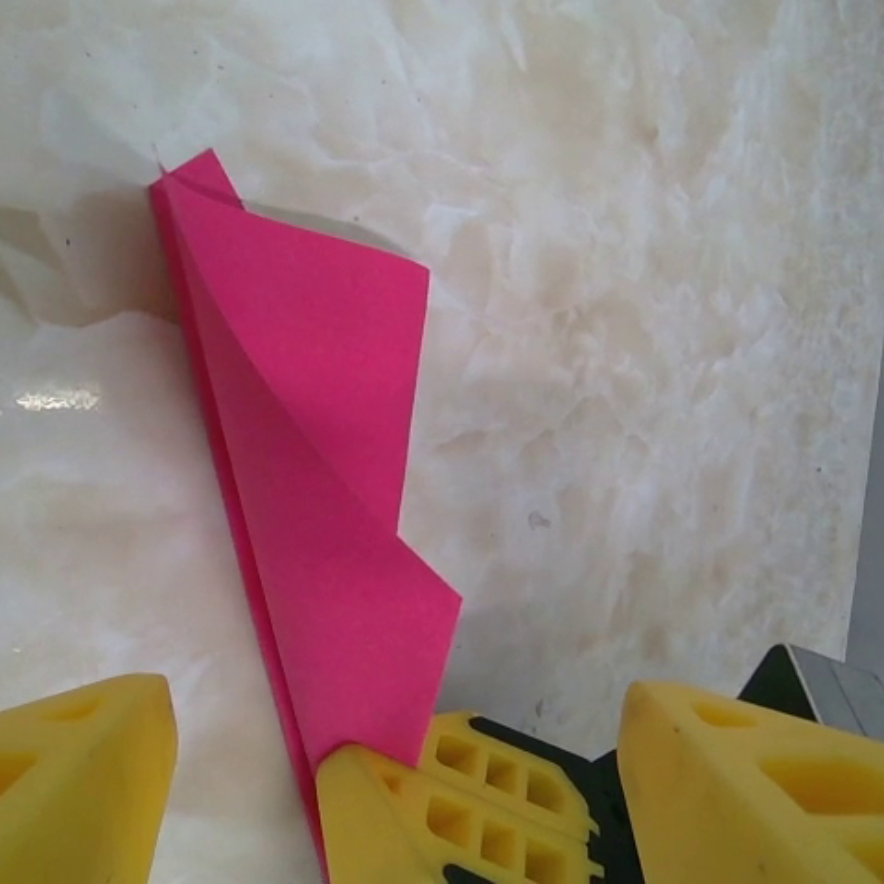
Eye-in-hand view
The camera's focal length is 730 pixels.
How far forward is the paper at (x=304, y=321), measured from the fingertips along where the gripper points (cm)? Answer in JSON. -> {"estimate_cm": 9.1}
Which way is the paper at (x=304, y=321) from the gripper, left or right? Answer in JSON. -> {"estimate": "left"}
